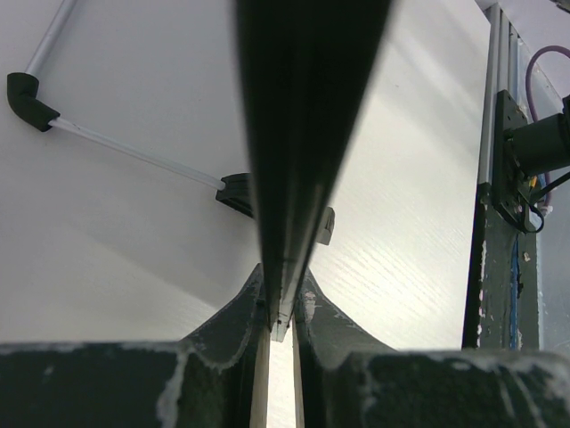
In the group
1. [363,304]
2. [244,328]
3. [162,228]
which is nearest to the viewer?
[244,328]

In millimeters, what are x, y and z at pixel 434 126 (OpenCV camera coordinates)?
(146, -86, 375)

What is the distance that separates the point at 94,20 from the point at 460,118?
36.7cm

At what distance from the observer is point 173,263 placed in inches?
7.21

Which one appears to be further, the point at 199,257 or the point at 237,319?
the point at 199,257

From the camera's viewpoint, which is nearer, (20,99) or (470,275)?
(20,99)

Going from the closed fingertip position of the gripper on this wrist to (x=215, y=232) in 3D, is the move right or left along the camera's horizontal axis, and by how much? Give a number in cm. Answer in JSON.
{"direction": "left", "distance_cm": 3.4}

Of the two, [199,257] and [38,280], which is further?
[199,257]

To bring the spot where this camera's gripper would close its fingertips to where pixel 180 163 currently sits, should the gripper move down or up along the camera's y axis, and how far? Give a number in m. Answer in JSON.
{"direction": "up", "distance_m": 0.045}

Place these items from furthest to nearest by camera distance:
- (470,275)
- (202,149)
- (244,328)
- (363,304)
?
(470,275)
(363,304)
(202,149)
(244,328)

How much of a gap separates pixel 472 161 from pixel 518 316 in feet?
0.541

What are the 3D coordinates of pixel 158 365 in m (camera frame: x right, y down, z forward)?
(-0.011, 0.013, 0.033)

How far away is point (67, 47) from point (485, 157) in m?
0.411

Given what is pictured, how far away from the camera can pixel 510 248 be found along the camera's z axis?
1.351 feet

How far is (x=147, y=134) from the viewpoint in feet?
0.624

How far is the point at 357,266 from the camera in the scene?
0.261 metres

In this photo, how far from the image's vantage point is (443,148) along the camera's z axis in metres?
0.377

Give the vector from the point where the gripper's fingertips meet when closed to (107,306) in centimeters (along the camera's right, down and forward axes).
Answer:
(-7.3, 2.0, 1.2)

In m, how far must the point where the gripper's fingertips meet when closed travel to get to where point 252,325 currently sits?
0.067

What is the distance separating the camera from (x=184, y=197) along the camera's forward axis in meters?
0.194

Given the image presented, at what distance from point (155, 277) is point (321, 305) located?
107 millimetres

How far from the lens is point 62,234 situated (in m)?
0.157

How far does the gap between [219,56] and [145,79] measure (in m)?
0.053

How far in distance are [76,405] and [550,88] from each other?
2.678 feet

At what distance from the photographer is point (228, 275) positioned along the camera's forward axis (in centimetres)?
20.0

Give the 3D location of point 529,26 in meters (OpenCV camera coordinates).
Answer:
(0.400, -0.307, 0.623)

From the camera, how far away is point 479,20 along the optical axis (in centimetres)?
52.8
